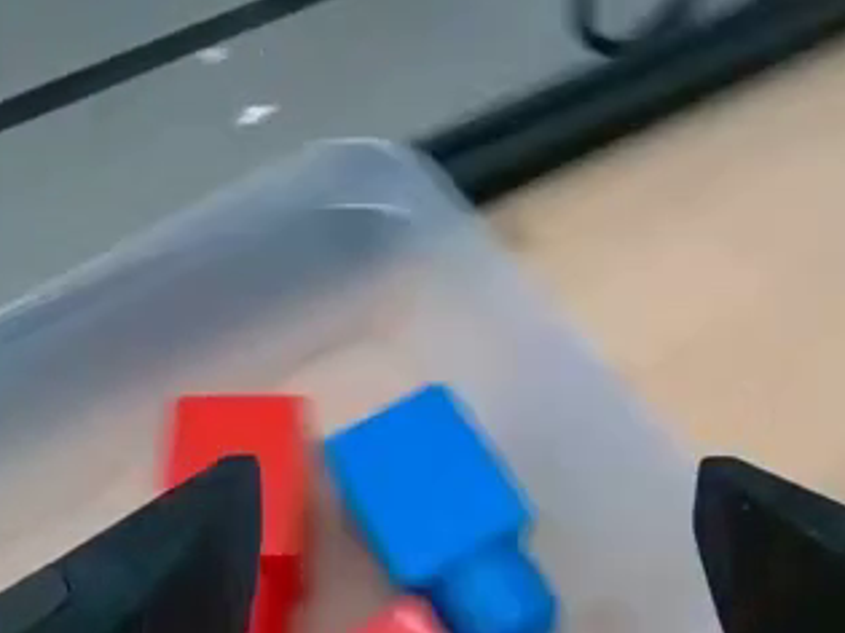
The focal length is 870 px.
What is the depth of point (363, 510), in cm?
18.2
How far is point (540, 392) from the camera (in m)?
0.231
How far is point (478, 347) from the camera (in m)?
0.239
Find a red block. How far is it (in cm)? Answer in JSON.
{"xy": [223, 425], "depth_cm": 18.9}
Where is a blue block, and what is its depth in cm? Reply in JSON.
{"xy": [433, 500], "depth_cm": 18.0}
